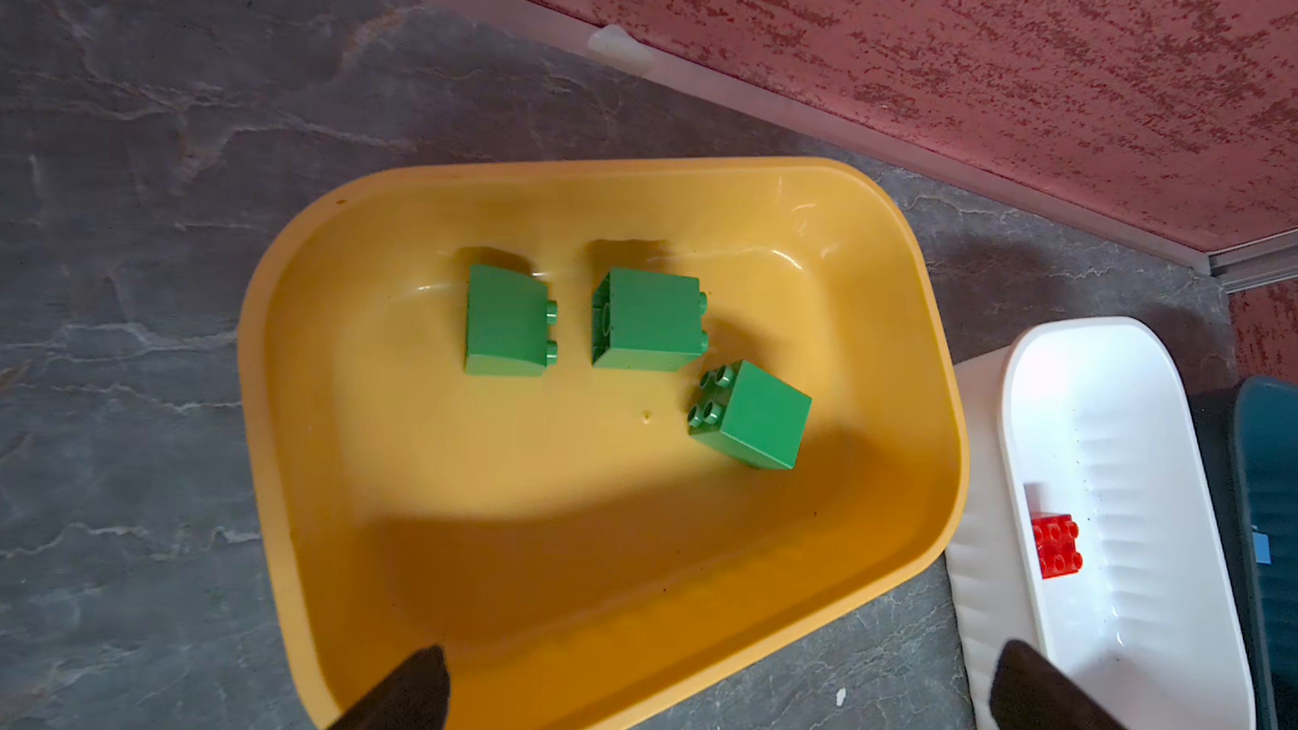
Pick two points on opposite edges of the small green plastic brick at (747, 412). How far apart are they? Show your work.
True span ≈ 4.7 cm
Opposite edges: (699, 397), (803, 431)
Span in the image = sqrt((803 - 699)^2 + (431 - 397)^2) = 109 px
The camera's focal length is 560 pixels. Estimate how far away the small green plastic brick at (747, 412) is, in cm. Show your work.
Depth = focal length * true span / span in the image = 560 * 4.7 / 109 = 24.1 cm
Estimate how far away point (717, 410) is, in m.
0.229
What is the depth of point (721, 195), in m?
0.227
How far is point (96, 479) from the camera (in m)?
0.170
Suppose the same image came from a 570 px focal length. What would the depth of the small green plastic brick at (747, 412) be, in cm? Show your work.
Depth = focal length * true span / span in the image = 570 * 4.7 / 109 = 24.6 cm
